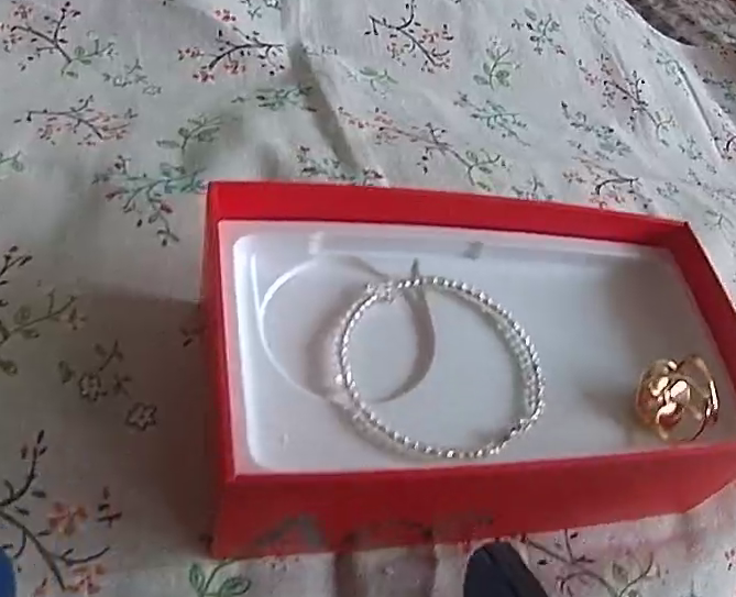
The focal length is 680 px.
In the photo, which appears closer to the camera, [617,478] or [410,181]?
[617,478]

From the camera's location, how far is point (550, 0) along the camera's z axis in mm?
446

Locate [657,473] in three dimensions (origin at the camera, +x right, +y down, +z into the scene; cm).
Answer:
(8.5, 4.7, 17.8)

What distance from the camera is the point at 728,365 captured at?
0.214 m

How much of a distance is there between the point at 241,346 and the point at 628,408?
121 millimetres

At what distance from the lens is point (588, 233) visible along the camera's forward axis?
0.232 metres

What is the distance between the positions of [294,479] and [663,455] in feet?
0.331

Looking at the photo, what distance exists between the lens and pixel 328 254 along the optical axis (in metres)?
0.205

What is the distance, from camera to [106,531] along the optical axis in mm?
167

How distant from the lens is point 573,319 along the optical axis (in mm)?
219

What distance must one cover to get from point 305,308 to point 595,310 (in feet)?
0.330

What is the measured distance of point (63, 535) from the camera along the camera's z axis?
0.161 m

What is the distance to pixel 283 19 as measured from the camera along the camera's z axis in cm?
37.2

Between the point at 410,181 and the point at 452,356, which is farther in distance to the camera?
the point at 410,181

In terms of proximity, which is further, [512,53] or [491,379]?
[512,53]

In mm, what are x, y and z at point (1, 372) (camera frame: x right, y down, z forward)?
(-110, 21, 182)

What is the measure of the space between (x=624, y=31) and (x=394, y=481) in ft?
1.478

